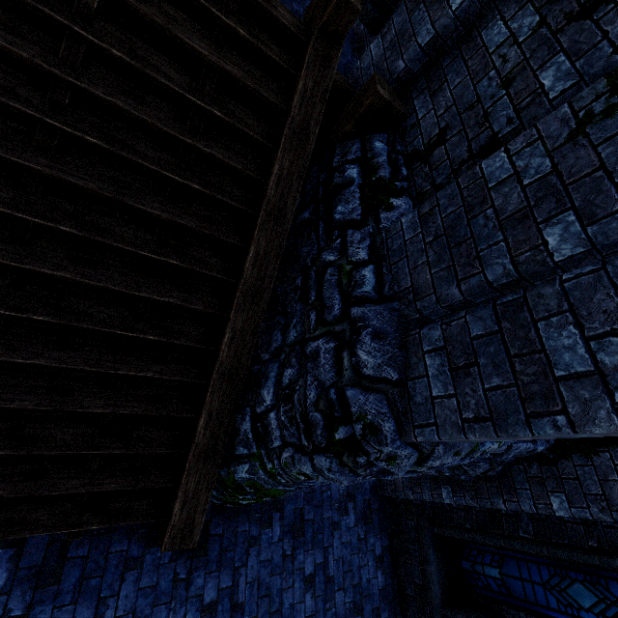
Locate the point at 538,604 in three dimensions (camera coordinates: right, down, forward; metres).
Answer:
(3.08, 3.97, 4.15)

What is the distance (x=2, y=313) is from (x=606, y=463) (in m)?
6.14

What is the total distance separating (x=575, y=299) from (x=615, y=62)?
1702mm

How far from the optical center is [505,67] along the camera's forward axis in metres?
2.67

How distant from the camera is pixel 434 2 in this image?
321cm

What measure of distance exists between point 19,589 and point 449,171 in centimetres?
567

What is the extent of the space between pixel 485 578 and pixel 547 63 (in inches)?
255

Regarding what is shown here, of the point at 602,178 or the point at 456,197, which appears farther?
the point at 456,197

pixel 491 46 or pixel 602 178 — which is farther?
pixel 491 46

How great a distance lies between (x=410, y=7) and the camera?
3.53 metres

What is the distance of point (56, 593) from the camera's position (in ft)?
10.0

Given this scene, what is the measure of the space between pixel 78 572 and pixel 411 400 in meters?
3.86

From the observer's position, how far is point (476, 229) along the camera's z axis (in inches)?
87.0

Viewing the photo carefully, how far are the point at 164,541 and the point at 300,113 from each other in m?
4.78

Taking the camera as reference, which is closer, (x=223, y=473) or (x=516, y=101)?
(x=516, y=101)

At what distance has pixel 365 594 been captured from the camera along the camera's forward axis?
497cm

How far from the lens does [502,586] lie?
14.8 ft

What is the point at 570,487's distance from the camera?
370cm

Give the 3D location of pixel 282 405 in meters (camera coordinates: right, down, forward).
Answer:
(-0.26, 0.95, 3.06)

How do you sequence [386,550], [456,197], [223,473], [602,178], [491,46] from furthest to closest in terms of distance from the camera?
[386,550]
[223,473]
[491,46]
[456,197]
[602,178]

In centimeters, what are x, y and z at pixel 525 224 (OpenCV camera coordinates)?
(137, -53, 195)

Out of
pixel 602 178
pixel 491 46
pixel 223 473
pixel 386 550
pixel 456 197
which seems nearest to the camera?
pixel 602 178

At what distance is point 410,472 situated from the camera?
2793 millimetres
